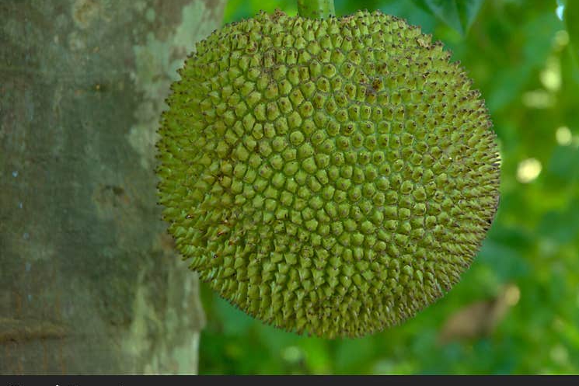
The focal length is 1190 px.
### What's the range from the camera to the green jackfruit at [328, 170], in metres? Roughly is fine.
The green jackfruit at [328, 170] sits about 0.79 m away.

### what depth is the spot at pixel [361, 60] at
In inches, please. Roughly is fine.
Around 32 in.

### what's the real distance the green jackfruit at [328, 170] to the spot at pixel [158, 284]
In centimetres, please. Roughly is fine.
Somewhere around 17 cm.

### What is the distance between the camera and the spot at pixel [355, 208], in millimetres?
785 mm, roughly.

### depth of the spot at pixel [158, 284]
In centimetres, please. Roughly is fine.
Close to 86 cm.

